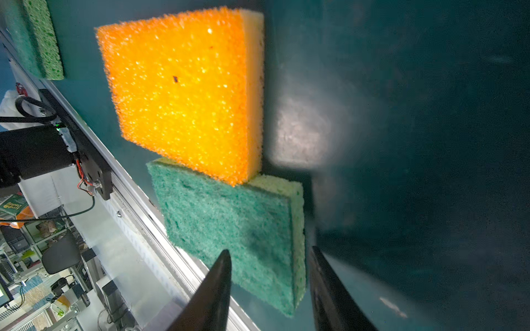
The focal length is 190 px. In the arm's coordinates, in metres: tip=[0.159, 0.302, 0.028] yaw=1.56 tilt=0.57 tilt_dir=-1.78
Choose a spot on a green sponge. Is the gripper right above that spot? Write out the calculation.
Green sponge: pixel (229, 229)
Going straight down, the gripper lands at: (266, 261)
Gap right in the image ~ -0.023 m
Gap up in the image ~ 0.010 m
Image right, in the arm's axes = (cos(yaw), sin(yaw)) = (cos(1.56), sin(1.56)) = (0.011, 1.000)
Image up, in the arm's axes = (-sin(yaw), cos(yaw)) = (-1.000, 0.011)
Move = gap right * image right + gap up * image up = -0.023 * (0.011, 1.000) + 0.010 * (-1.000, 0.011) = (-0.010, -0.023) m
Target = tip + move = (0.159, 0.302) + (-0.010, -0.023) = (0.149, 0.279) m
Length of the move = sqrt((-0.010)**2 + (-0.023)**2) = 0.025 m
Lined up (within 0.02 m)? 0.025 >= 0.02, so no
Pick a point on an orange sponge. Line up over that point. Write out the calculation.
Orange sponge: pixel (183, 91)
Going straight down, the gripper lands at: (266, 261)
Gap right in the image ~ -0.042 m
Gap up in the image ~ 0.077 m
Image right, in the arm's axes = (cos(yaw), sin(yaw)) = (cos(1.56), sin(1.56)) = (0.011, 1.000)
Image up, in the arm's axes = (-sin(yaw), cos(yaw)) = (-1.000, 0.011)
Move = gap right * image right + gap up * image up = -0.042 * (0.011, 1.000) + 0.077 * (-1.000, 0.011) = (-0.077, -0.041) m
Target = tip + move = (0.159, 0.302) + (-0.077, -0.041) = (0.082, 0.261) m
Length of the move = sqrt((-0.077)**2 + (-0.041)**2) = 0.087 m
Already lined up (within 0.02 m)? 0.087 >= 0.02, so no
